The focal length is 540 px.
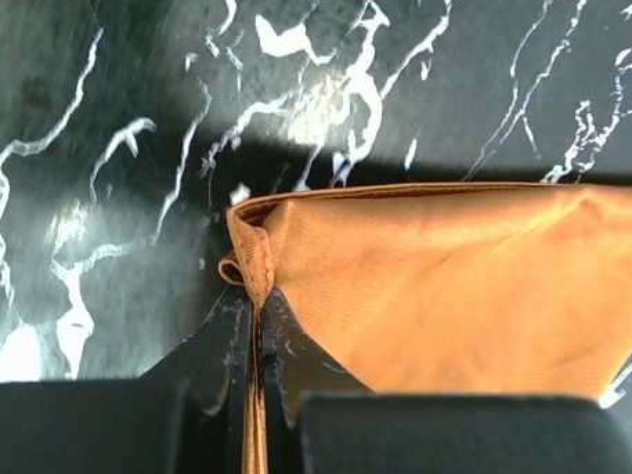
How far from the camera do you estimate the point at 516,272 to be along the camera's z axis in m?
0.225

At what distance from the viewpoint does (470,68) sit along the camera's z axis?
0.570ft

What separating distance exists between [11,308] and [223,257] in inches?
2.58

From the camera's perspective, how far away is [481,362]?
0.786ft

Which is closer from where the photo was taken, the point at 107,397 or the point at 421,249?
the point at 107,397

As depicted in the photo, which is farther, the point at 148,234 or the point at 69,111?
the point at 148,234

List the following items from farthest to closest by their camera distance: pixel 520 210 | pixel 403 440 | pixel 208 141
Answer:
pixel 520 210, pixel 208 141, pixel 403 440

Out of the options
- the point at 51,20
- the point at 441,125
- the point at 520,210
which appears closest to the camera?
the point at 51,20

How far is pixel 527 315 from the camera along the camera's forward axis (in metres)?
0.240

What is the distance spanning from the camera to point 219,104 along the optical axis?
14.6 centimetres

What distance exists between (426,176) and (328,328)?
0.208 feet

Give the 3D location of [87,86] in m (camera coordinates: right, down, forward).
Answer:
(-0.057, -0.038, 0.129)

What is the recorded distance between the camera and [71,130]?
0.133 m

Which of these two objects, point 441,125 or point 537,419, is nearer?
point 537,419

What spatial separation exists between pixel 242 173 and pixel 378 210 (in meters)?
0.047

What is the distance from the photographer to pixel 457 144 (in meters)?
0.189

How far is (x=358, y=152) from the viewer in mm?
174

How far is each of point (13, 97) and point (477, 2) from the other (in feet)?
0.432

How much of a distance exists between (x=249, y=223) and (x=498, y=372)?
145 millimetres

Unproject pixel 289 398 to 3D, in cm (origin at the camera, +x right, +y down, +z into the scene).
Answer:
(-0.4, 2.2, 7.5)

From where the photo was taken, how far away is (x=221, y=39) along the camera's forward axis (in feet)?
0.448

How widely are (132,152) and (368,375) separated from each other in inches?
4.94

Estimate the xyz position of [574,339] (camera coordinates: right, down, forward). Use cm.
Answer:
(11.8, 4.7, 25.8)
